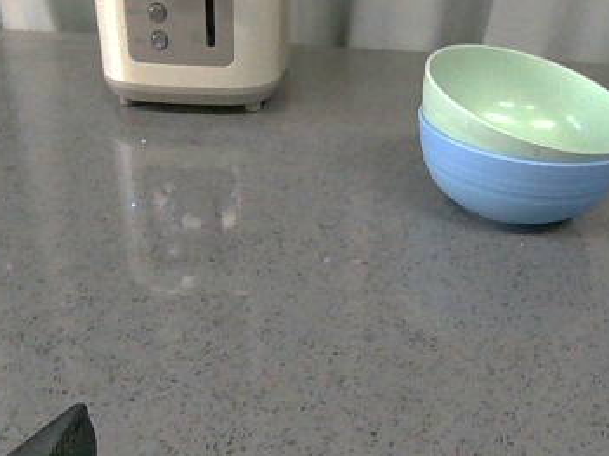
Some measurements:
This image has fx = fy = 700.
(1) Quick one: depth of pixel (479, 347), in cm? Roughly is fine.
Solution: About 32 centimeters from the camera.
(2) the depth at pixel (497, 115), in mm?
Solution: Approximately 490 millimeters.
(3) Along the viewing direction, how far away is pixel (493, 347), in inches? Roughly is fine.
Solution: Pixel (493, 347) sits about 13 inches away.
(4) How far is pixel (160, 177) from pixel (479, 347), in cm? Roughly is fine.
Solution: About 26 centimeters.
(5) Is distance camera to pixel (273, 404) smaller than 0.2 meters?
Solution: No
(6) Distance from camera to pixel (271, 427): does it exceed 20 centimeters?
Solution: Yes
